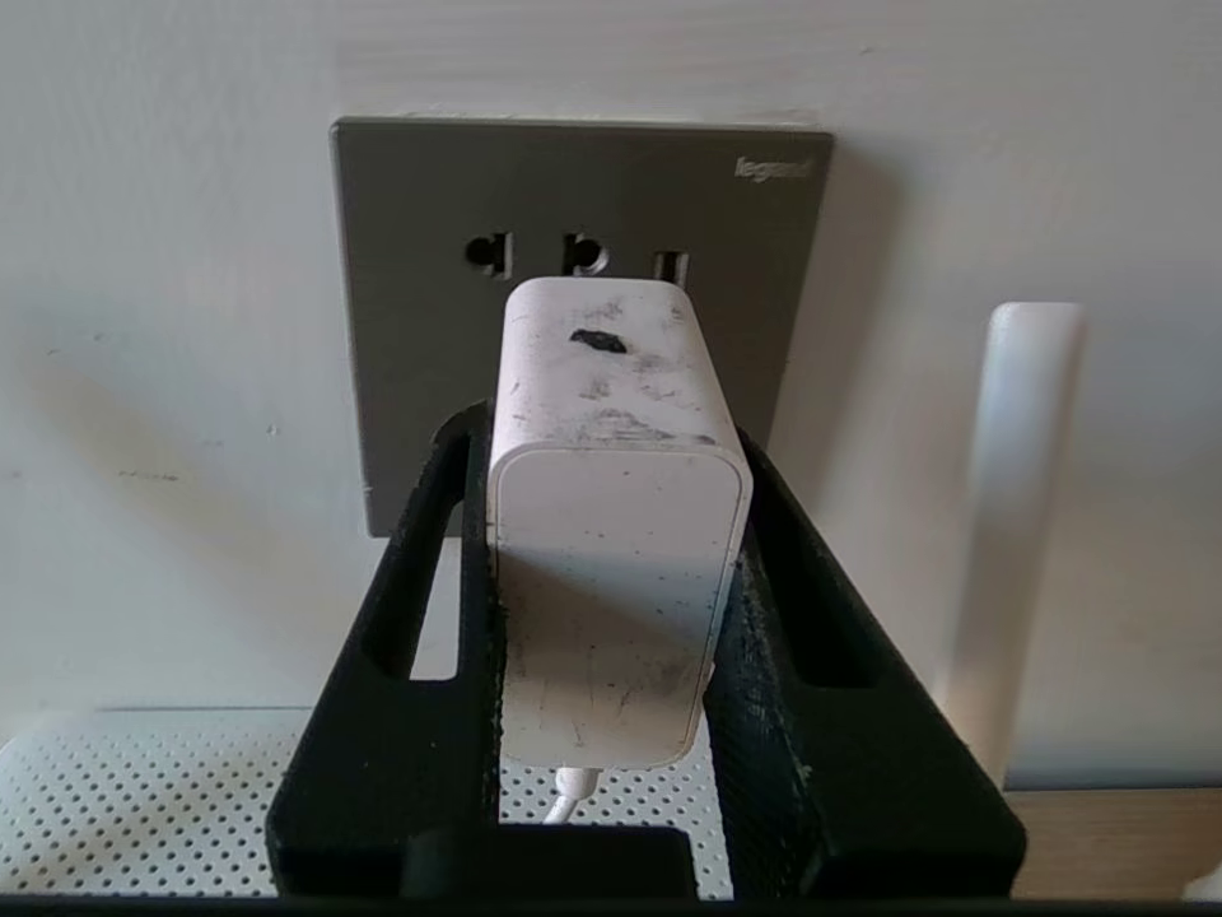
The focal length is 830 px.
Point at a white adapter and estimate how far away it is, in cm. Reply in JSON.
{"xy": [619, 475], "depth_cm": 9.2}
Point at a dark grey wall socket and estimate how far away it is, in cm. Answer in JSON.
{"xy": [489, 205], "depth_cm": 15.1}
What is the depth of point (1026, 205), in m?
0.164
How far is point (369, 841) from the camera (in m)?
0.066
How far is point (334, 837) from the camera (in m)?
0.066
